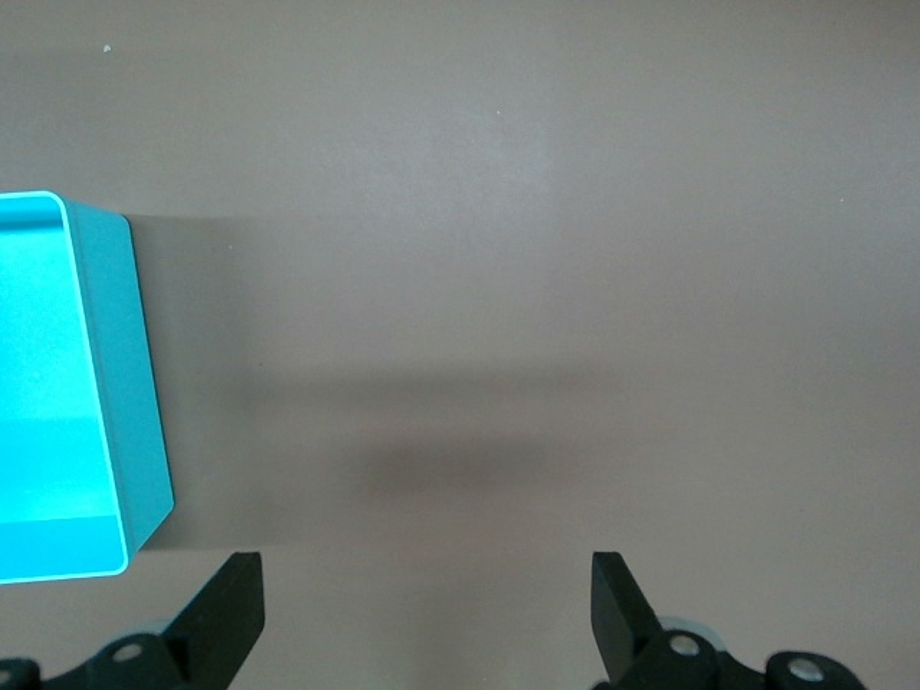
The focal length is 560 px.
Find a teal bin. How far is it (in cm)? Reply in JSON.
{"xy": [84, 473], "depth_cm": 57.2}
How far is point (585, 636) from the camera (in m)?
0.62
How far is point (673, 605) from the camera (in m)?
0.61
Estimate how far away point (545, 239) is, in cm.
54.0
